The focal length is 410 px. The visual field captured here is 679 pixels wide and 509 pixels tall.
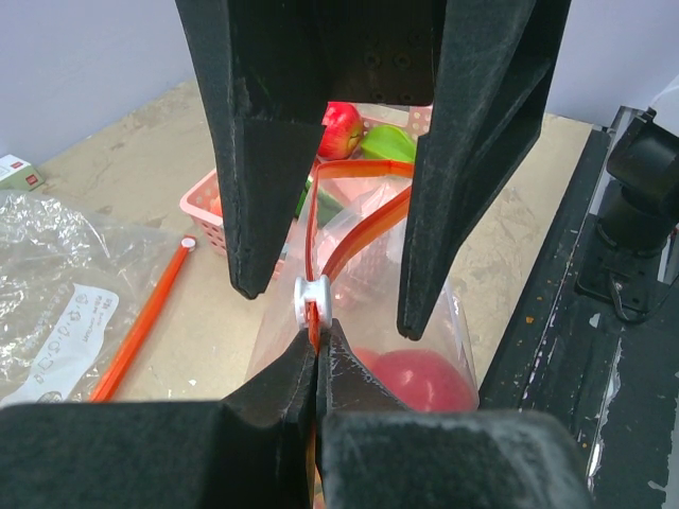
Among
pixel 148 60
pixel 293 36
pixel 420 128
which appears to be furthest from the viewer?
pixel 148 60

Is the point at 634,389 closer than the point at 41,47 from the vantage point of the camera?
Yes

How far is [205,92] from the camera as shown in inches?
3.93

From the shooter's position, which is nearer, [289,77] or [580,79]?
[289,77]

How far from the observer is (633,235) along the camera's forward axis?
432mm

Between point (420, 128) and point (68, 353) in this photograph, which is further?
point (420, 128)

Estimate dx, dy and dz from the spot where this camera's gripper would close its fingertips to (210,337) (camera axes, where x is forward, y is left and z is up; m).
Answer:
(0.268, 0.128, -0.056)

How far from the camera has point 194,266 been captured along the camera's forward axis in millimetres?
480

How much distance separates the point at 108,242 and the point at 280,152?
408 mm

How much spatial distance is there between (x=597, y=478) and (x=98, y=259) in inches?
19.80

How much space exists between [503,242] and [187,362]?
0.369 meters

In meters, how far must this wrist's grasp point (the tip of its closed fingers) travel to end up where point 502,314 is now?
0.321

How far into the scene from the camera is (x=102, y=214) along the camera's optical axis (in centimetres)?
54.6

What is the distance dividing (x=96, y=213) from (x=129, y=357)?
0.244 meters

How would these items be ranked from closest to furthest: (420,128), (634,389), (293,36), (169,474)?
(169,474)
(293,36)
(634,389)
(420,128)

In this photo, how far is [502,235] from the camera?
0.488m

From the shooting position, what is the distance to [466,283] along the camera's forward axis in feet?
1.464

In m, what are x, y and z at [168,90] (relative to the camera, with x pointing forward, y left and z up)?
(0.768, 0.332, 0.314)

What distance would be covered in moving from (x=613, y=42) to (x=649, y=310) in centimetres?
41.4

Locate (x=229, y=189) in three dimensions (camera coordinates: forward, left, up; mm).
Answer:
(106, 30, 18)

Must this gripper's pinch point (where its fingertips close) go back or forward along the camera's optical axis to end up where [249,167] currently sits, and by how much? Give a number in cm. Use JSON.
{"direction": "back", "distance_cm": 4.4}

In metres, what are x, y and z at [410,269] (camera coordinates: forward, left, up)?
(0.095, -0.015, -0.003)

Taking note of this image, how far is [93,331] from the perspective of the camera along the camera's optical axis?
0.402m

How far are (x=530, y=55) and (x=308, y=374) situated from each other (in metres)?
0.098

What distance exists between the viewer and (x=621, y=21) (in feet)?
1.859

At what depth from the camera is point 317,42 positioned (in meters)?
0.126

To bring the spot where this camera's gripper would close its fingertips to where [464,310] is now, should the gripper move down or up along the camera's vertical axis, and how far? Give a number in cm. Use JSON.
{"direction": "down", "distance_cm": 2.9}
